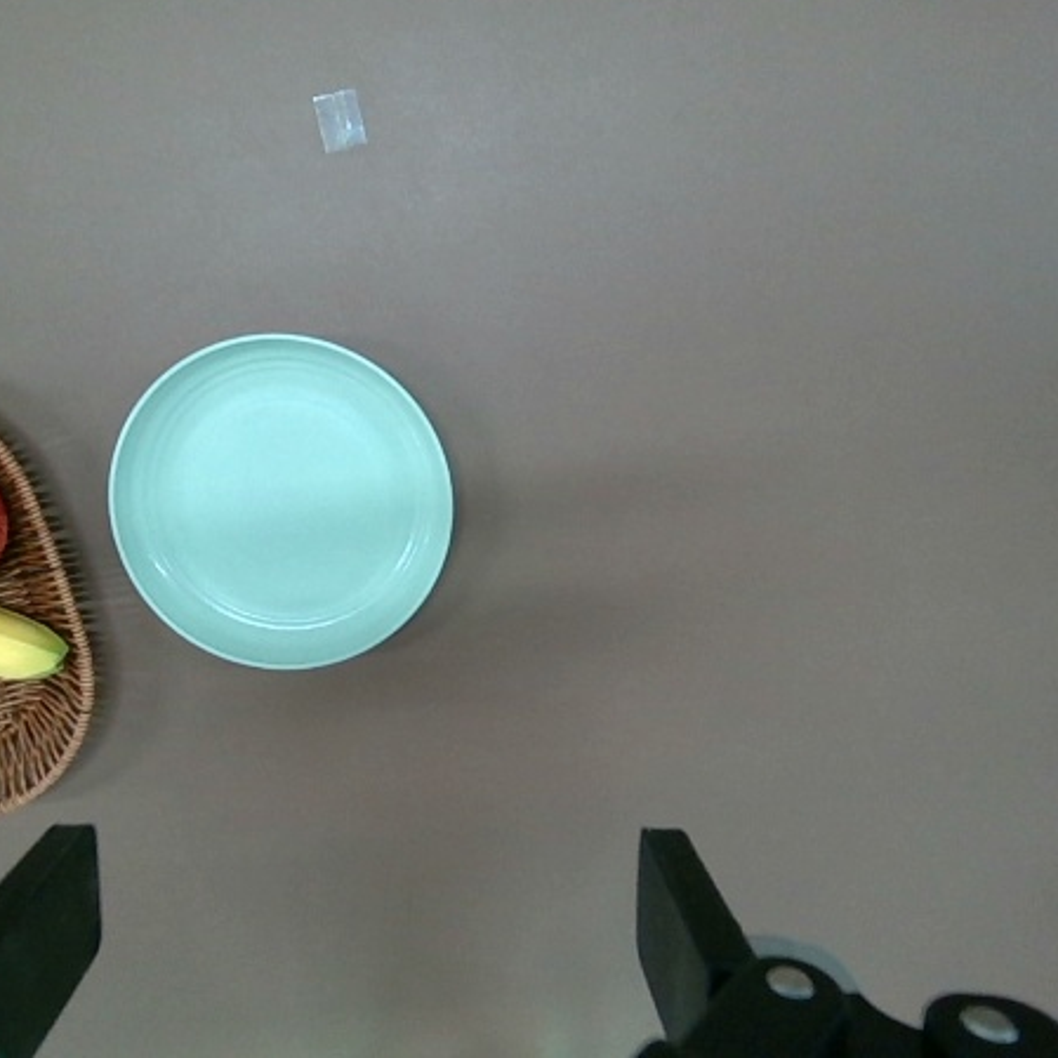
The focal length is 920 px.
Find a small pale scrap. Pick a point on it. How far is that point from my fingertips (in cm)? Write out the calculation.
Where the fingertips would meet: at (371, 848), depth ≈ 16.4 cm
Small pale scrap: at (340, 123), depth ≈ 50.5 cm
Forward = object depth - fingertip depth = 50.5 - 16.4 = 34.1 cm
Right of the fingertips ≈ -3.9 cm
Down from the fingertips ≈ -27.3 cm
Total distance = sqrt(forward^2 + right^2 + down^2) = sqrt(34.1^2 + (-3.9)^2 + (-27.3)^2) = 43.9 cm
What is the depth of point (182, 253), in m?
0.52
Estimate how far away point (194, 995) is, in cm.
62.6
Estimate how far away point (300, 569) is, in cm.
55.5
